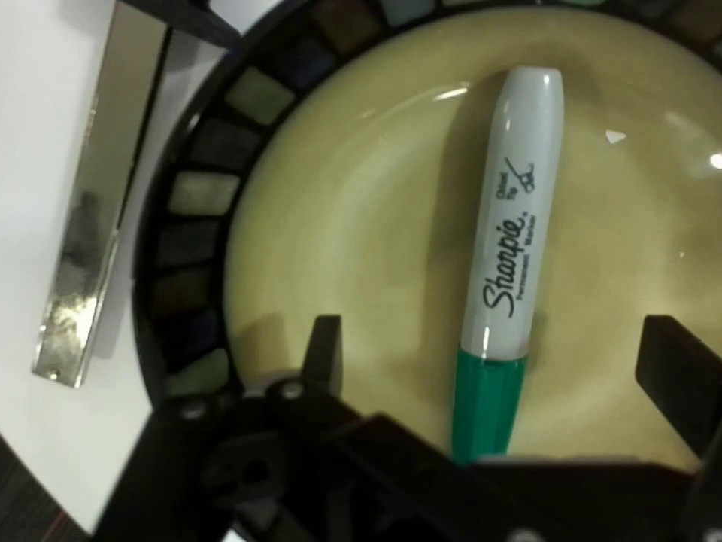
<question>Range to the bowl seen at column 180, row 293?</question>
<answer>14.4 cm</answer>
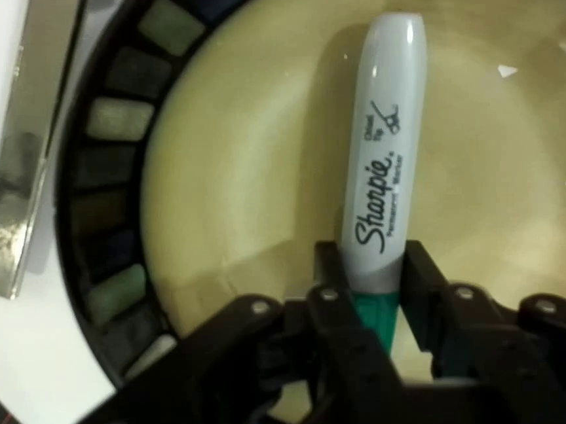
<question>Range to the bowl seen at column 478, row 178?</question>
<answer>16.5 cm</answer>
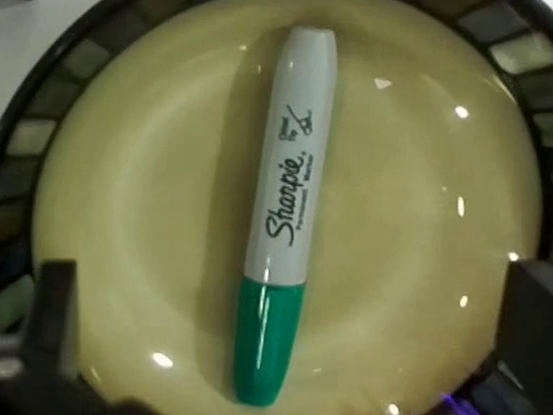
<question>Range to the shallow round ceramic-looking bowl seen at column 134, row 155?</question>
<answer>25.4 cm</answer>
